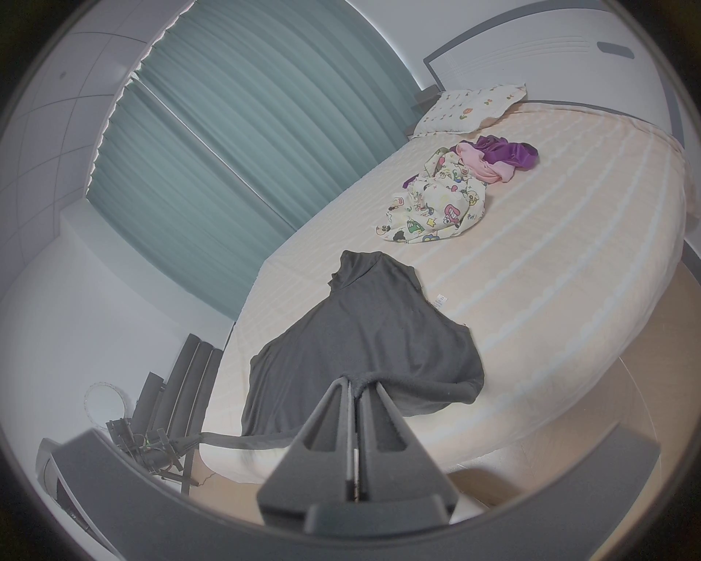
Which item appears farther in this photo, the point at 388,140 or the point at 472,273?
the point at 388,140

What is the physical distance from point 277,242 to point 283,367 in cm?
159.7

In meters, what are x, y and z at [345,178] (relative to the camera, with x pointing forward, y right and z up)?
(1.540, -0.037, 0.899)

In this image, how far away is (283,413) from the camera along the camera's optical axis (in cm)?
36.0

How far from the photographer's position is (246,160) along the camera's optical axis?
1.320 metres

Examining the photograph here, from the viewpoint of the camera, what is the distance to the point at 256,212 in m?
1.617

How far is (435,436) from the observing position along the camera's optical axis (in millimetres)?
191

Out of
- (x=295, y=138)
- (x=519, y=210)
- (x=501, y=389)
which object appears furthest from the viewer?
(x=295, y=138)

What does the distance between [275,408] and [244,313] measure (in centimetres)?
82.0

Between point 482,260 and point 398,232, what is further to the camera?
point 398,232

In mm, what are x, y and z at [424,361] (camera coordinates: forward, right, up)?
(259, 110, -120)

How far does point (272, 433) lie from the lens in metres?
0.315

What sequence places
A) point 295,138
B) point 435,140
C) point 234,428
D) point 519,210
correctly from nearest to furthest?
point 519,210
point 234,428
point 435,140
point 295,138

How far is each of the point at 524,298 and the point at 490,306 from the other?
0.054 meters

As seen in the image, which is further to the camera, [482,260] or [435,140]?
[435,140]

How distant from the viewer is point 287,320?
62.3cm

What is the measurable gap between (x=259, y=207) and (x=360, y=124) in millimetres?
1153

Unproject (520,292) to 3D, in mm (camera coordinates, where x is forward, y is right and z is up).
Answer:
(225, 256, -17)

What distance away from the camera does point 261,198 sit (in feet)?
5.051

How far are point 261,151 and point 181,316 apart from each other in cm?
202.9

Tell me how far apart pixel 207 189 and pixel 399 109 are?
6.098 ft

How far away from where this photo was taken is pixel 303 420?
1.044 feet

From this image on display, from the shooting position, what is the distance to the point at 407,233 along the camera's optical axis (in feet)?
1.477
